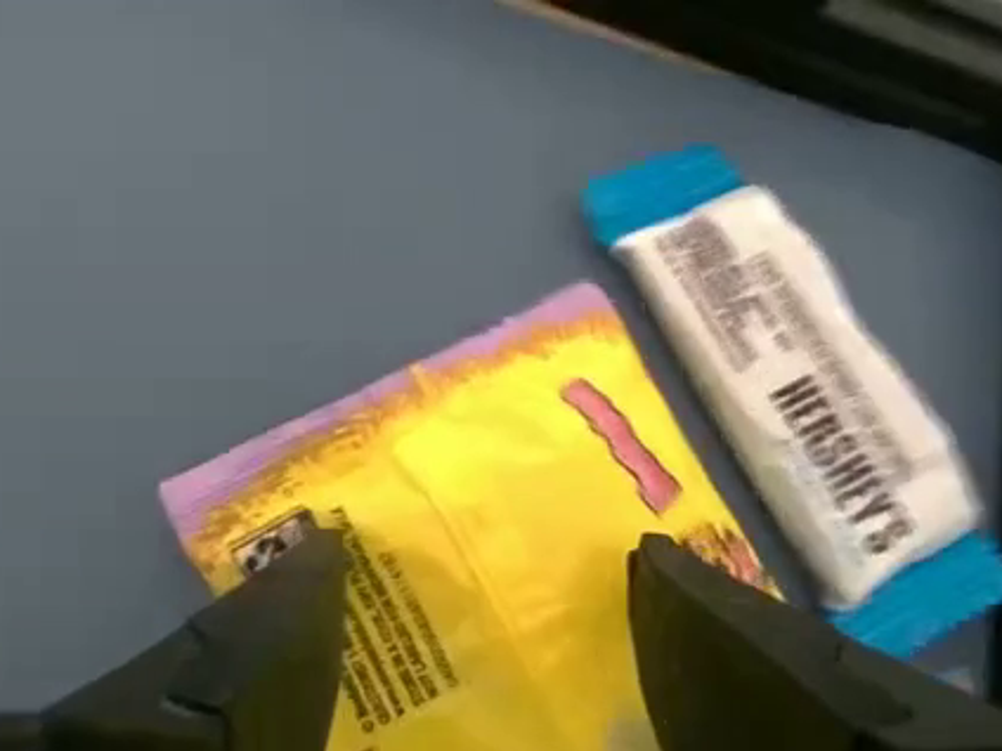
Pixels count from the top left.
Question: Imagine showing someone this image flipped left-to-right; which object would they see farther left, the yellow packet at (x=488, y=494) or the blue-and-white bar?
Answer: the blue-and-white bar

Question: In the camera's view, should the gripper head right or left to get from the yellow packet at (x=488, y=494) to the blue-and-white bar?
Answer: right

